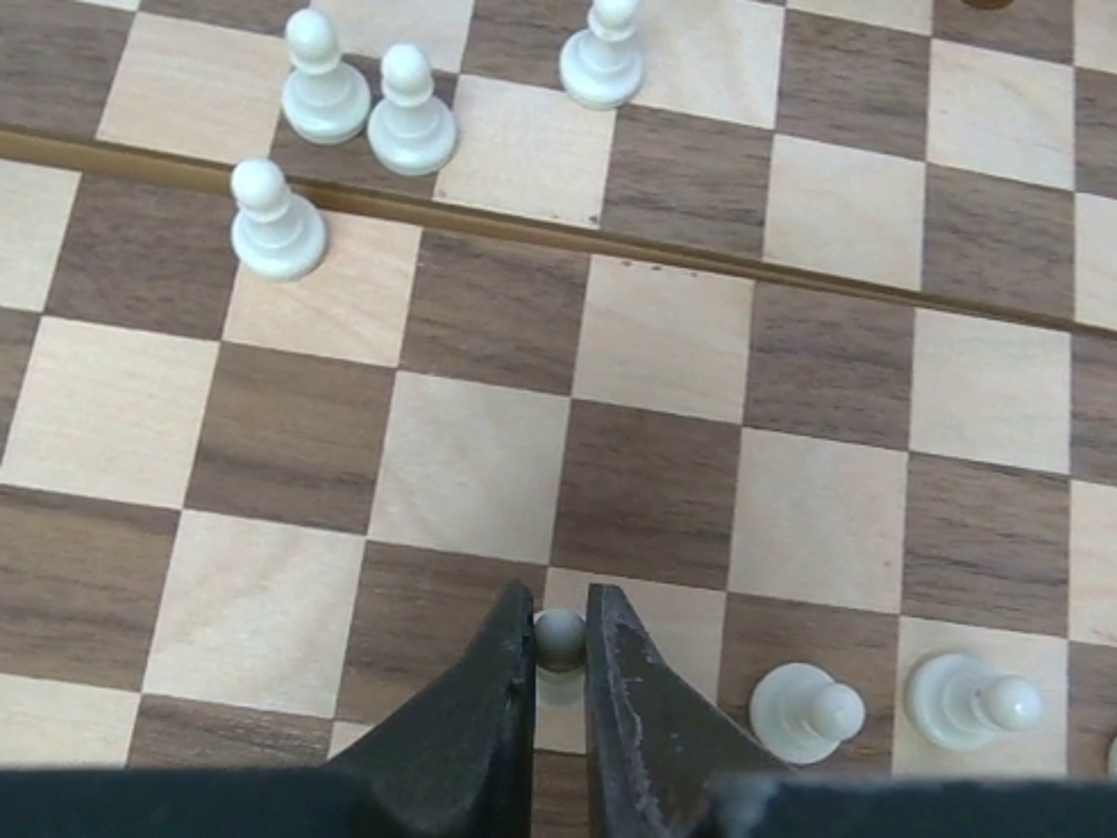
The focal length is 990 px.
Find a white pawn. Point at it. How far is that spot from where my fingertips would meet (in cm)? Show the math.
Where the fingertips would meet: at (564, 609), depth ≈ 14.9 cm
White pawn: at (409, 126), depth ≈ 17.1 cm
Ahead = object depth − fingertip depth = 17.1 − 14.9 = 2.2 cm
Right of the fingertips ≈ -2.7 cm
Down from the fingertips ≈ -8.1 cm
Distance = √(ahead² + right² + down²) = √(2.2² + (-2.7)² + (-8.1)²) = 8.8 cm
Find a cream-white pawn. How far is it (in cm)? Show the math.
Pixel: (275, 225)
Edge pixels: (234, 221), (320, 218)
Size in the image = √((320 − 234)² + (221 − 218)²) = 86 px
True size ≈ 1.4 cm
Distance = focal length × true size ÷ size in the image = 990 × 1.4 ÷ 86 = 16.1 cm
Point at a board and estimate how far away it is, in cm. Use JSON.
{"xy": [110, 505], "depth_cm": 16.1}
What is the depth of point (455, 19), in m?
0.189
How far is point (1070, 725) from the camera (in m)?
0.167
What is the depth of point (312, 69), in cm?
16.4
